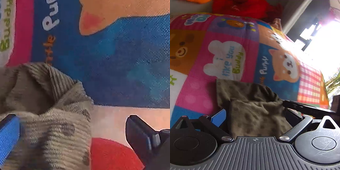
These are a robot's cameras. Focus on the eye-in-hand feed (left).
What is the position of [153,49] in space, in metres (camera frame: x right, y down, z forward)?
(0.053, -0.027, 0.180)

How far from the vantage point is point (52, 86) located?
215 mm

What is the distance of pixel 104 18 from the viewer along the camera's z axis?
0.207m

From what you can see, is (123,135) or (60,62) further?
(60,62)

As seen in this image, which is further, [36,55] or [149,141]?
[36,55]

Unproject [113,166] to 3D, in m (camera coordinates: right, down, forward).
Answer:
(0.022, 0.062, 0.176)

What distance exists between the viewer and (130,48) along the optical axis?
0.629 ft

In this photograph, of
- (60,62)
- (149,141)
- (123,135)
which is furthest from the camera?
(60,62)

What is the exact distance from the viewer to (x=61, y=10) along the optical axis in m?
0.238

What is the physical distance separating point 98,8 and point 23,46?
0.359 feet

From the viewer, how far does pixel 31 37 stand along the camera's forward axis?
0.267 metres

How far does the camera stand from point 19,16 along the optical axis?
0.284 metres

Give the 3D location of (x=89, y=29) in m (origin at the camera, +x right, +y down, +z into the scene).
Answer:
(0.004, -0.050, 0.217)

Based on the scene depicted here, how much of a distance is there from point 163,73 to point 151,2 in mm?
57

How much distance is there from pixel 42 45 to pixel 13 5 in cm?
8.9

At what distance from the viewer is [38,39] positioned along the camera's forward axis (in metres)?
0.259

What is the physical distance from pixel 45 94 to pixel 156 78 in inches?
3.97

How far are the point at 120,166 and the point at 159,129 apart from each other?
0.133ft

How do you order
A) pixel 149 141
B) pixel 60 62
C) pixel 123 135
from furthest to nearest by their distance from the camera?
pixel 60 62 → pixel 123 135 → pixel 149 141

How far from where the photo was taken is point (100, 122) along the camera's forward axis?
0.655ft

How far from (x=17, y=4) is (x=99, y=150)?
21.0cm

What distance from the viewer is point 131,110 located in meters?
0.189
